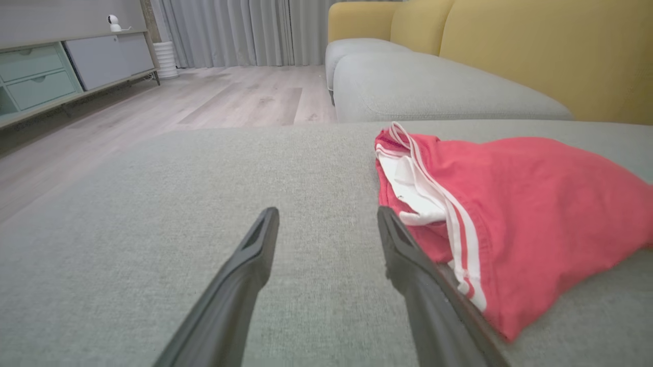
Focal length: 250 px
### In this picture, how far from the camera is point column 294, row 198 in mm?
About 229 mm.

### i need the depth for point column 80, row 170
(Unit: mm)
About 1057 mm.

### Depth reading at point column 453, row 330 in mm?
About 59 mm.

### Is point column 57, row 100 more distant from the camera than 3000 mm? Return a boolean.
False

